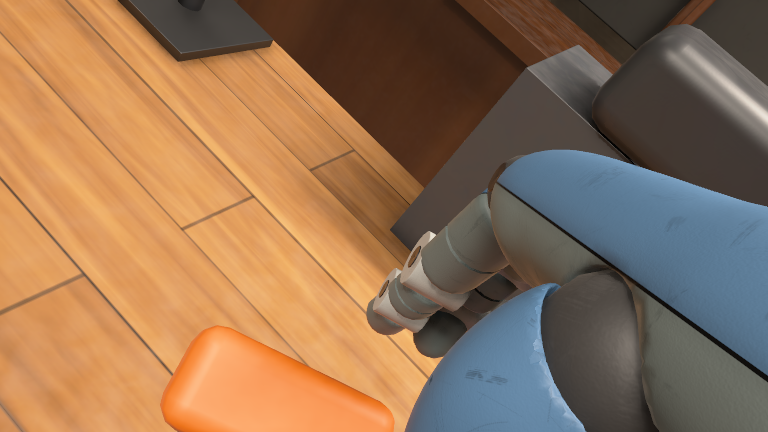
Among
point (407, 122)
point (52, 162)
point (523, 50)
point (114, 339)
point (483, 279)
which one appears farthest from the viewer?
point (407, 122)

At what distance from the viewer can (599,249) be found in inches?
4.81

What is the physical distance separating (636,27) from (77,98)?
90.88 inches

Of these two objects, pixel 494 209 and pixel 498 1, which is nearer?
pixel 494 209

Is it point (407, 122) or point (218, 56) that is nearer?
point (218, 56)

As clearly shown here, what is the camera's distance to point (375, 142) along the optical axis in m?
1.154

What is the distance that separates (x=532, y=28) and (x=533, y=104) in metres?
1.155

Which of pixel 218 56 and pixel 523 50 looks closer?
pixel 218 56

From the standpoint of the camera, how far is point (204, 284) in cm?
72.6

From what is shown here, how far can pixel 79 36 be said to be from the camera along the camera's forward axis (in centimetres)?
89.9

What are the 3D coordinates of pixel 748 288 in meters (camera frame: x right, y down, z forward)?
(0.054, 0.011, 0.086)

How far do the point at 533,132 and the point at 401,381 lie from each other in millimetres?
390

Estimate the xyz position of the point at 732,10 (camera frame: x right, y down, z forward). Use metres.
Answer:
(1.362, -0.803, 2.265)

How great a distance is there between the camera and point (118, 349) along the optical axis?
2.021ft

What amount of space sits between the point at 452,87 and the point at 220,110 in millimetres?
1166

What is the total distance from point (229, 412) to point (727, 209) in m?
0.271

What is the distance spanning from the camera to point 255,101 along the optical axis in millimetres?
1031

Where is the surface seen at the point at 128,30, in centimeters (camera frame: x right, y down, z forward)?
(-42.8, -31.1, 97.1)

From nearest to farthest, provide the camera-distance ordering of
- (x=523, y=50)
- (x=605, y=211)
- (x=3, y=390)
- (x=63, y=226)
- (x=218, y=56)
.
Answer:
(x=605, y=211) → (x=3, y=390) → (x=63, y=226) → (x=218, y=56) → (x=523, y=50)

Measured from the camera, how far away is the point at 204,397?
0.306 metres

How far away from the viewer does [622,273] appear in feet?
0.368

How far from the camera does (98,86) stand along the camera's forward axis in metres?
0.851

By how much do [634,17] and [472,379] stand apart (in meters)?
2.689
